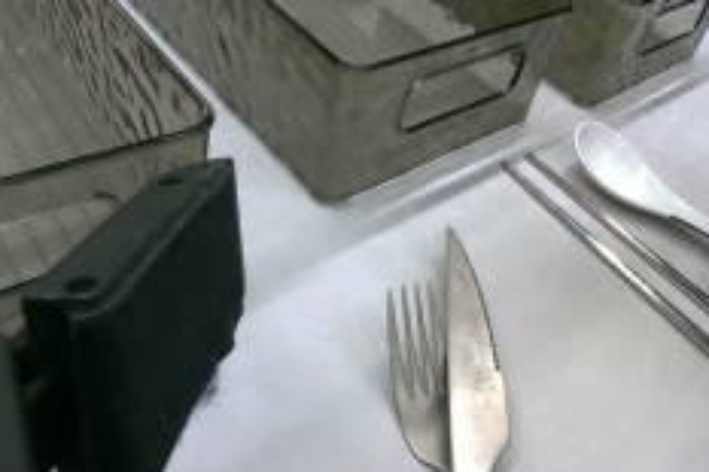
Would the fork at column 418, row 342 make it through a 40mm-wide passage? yes
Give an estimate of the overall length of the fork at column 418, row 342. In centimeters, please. 6.8
